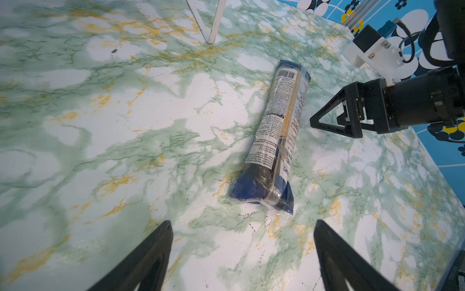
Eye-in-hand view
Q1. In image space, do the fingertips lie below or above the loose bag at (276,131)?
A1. The fingertips appear below the loose bag at (276,131) in the image.

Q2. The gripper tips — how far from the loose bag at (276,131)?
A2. The gap is 155 mm.

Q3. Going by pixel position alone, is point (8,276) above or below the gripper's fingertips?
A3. In the shot, point (8,276) is below the gripper's fingertips.

